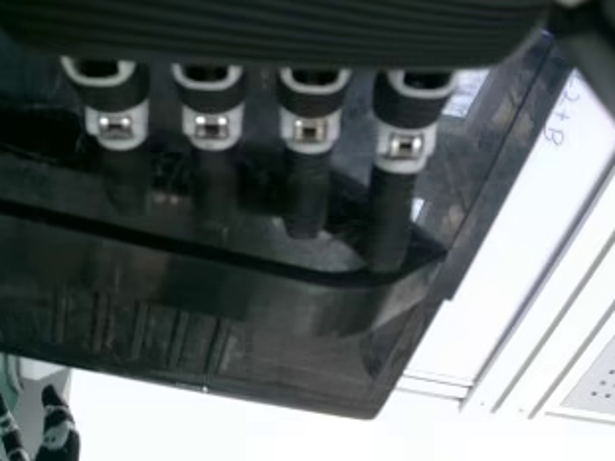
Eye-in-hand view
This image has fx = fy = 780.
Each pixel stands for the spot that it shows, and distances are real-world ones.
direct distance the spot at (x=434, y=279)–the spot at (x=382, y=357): 52mm
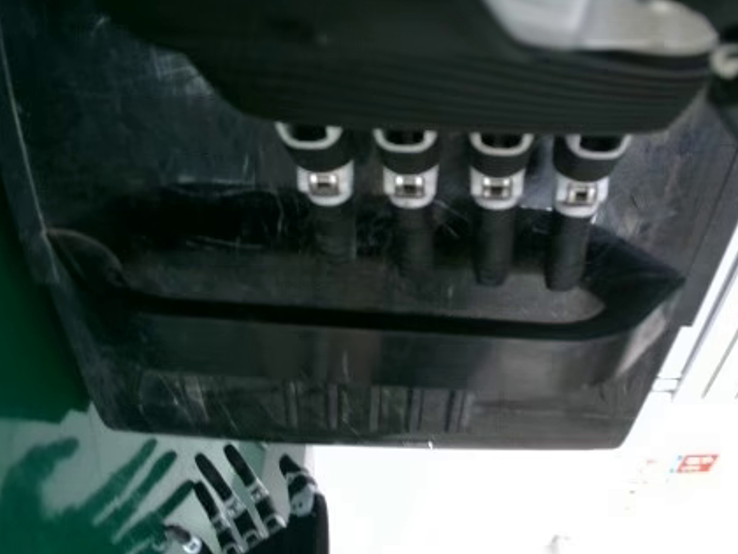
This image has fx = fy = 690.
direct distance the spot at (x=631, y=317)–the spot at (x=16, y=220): 212mm
